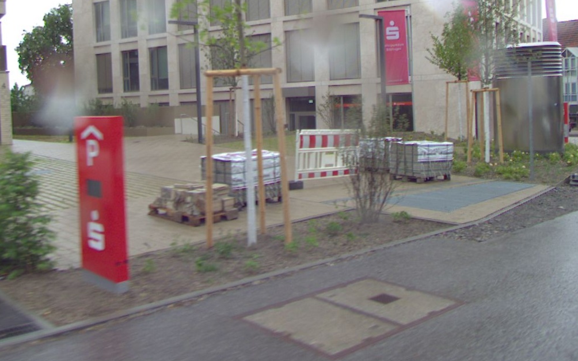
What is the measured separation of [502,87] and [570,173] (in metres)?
2.59

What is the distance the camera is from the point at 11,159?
519cm

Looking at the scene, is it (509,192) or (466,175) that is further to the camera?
(466,175)

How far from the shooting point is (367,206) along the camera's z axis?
310 inches

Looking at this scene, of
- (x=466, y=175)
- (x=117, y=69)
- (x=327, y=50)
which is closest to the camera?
(x=466, y=175)

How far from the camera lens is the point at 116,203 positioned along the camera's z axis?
31.4 feet

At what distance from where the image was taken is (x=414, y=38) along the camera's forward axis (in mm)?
29326

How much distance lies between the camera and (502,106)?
17.2 m

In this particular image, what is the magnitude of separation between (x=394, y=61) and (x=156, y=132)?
35.5 feet

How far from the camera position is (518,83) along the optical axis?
16.7m

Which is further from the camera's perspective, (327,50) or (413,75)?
(327,50)

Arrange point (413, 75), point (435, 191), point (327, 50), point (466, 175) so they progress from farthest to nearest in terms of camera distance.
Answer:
point (327, 50), point (413, 75), point (466, 175), point (435, 191)

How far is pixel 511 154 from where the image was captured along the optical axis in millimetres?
16406

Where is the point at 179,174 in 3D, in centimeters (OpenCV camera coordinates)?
(-258, -13, 1330)

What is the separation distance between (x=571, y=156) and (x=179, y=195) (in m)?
11.7

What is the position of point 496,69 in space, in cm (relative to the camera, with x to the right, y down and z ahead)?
(537, -282, 1567)

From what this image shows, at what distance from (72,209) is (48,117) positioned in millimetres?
24367

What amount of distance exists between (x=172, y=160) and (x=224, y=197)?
8260mm

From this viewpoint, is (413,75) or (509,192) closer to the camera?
(509,192)

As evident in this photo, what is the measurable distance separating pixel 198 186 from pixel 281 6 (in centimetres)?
2632

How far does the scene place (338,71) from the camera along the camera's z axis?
31697mm

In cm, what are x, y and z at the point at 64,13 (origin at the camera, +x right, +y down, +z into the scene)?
(-3032, -2159, 7253)

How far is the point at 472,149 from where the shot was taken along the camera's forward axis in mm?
17156
